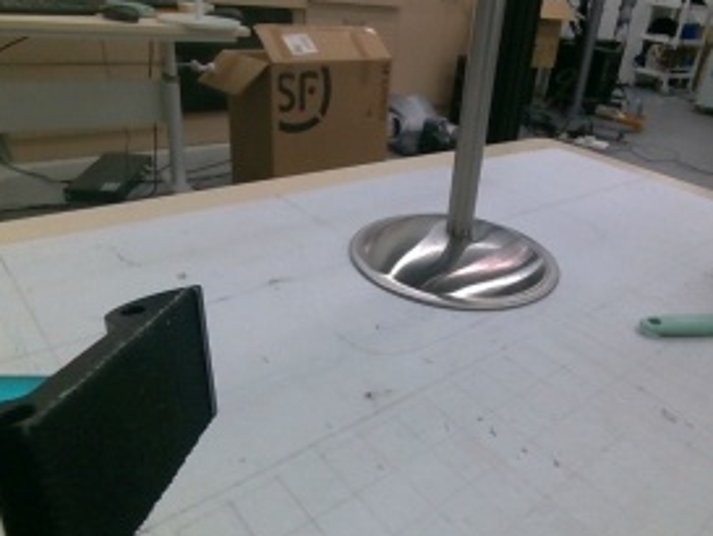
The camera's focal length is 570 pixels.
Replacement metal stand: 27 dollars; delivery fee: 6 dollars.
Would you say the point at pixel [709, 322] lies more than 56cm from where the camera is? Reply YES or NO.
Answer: NO
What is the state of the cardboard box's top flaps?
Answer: Open
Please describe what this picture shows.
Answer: The picture shows a white-topped table bearing a shiny metal pole on a round base and a pale green object at the right edge, with a black gripper part in the foreground and a cluttered room behind.
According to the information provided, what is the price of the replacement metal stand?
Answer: The replacement metal stand costs 27 dollars.
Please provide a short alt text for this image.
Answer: A metal pole with a round, swirled base stands on a marked white tabletop in a cluttered workspace.
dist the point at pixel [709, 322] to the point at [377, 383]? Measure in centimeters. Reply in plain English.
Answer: As the crow flies, the point at pixel [709, 322] to the point at [377, 383] is 21.9cm.
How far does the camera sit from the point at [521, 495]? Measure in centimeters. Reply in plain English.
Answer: Relative to the camera, the point at [521, 495] sits at a depth of 21.8cm.
